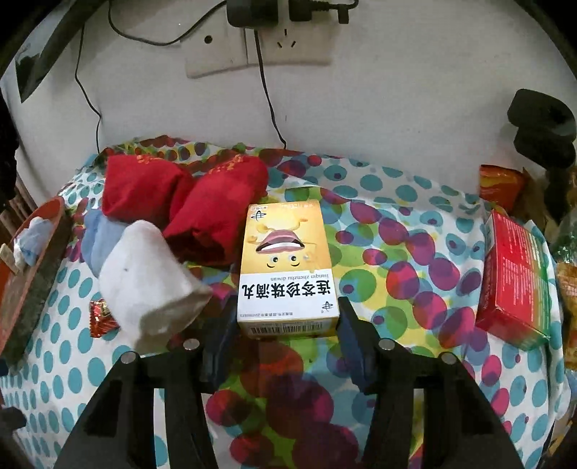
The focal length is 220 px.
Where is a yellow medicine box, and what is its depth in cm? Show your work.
Location: (287, 269)
Edges: (240, 270), (331, 267)
Apparent size = √((331 - 240)² + (270 - 267)²) = 91 px
Actual size ≈ 4.9 cm
Distance from the camera = focal length · actual size / apparent size = 220 · 4.9 / 91 = 11.8 cm
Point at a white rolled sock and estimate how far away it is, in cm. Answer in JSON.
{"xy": [152, 285], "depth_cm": 8.9}
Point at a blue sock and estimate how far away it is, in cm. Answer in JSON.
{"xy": [99, 242], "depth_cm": 12.9}
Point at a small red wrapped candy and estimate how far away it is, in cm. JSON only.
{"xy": [103, 318], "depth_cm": 11.4}
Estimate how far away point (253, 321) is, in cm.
9.9
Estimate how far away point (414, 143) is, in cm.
19.1
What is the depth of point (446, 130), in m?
0.164
